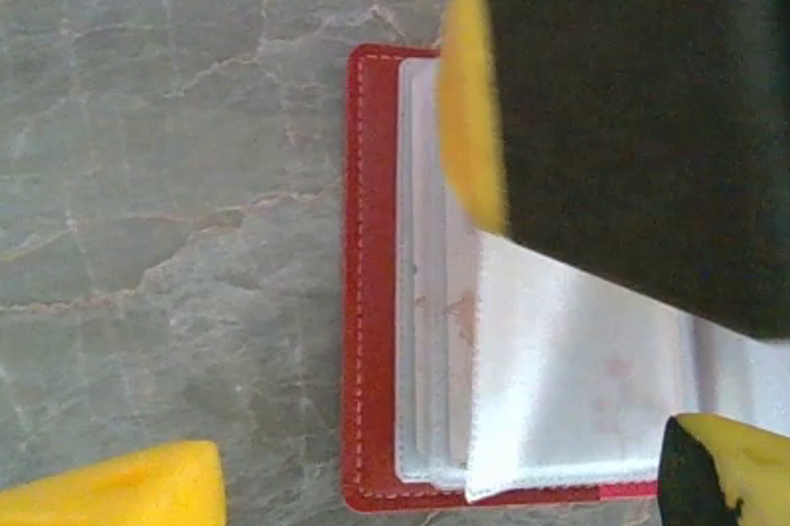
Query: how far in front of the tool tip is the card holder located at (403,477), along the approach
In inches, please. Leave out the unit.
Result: 2
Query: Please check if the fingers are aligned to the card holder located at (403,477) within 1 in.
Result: No
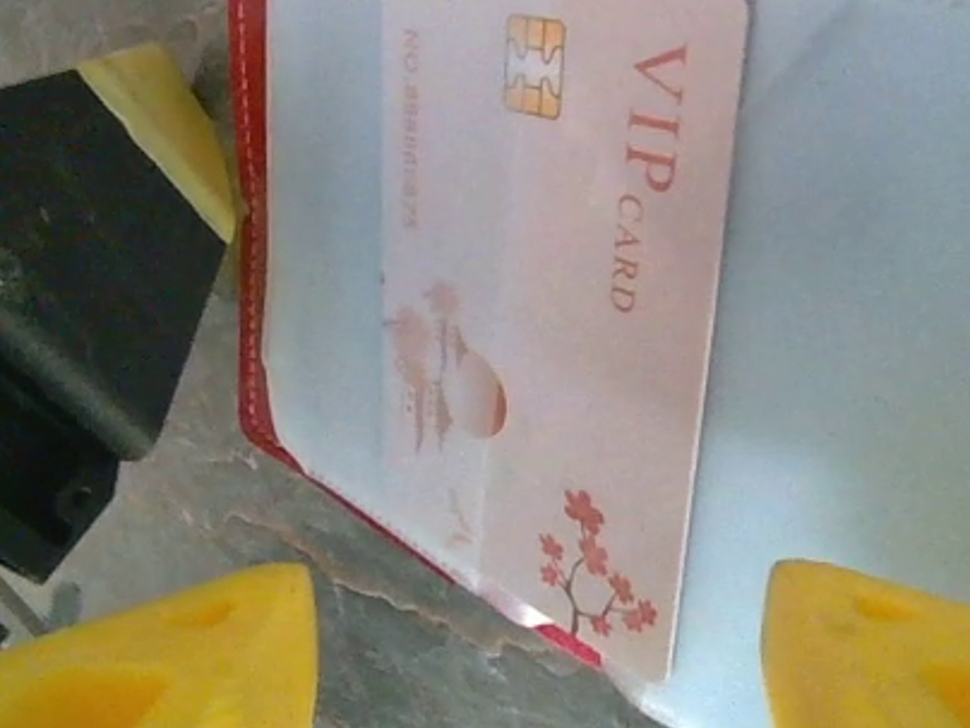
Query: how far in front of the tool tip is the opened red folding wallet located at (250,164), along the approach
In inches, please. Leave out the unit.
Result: 3
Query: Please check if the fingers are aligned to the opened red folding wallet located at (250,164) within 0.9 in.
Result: No
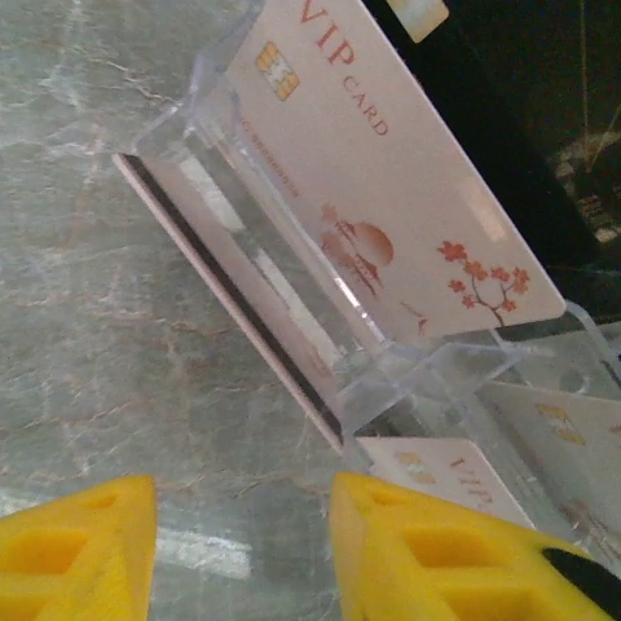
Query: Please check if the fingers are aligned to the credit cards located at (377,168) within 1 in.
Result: No
